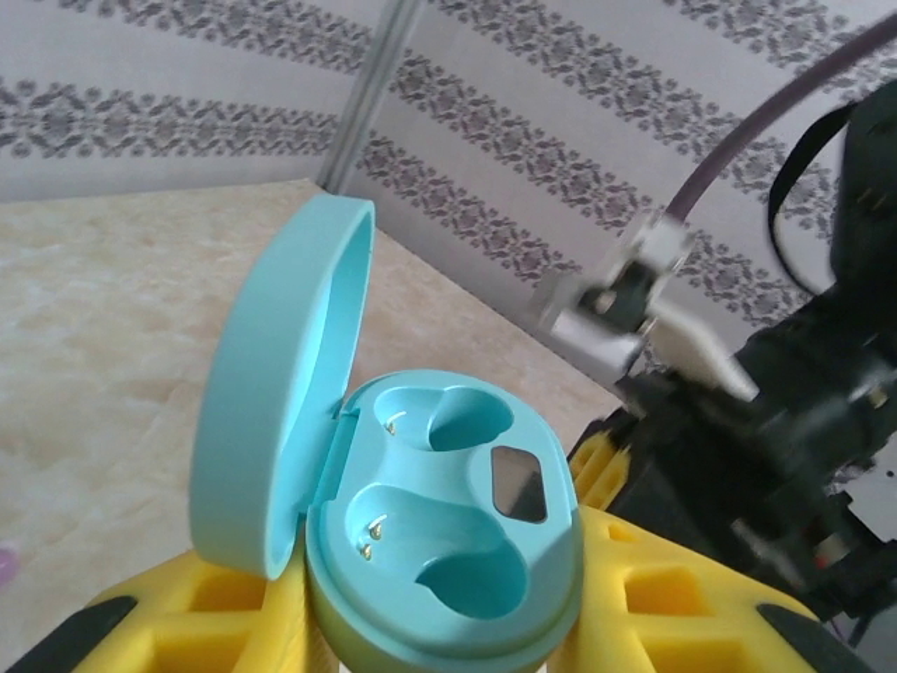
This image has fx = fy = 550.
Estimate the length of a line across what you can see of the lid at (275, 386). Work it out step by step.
True span: about 4.9 cm
Edges: (228, 565), (327, 195)
Span in the image = sqrt((327 - 228)^2 + (565 - 195)^2) = 383 px
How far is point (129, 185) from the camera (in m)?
0.61
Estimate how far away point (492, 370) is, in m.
0.67
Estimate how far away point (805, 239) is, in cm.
69.2
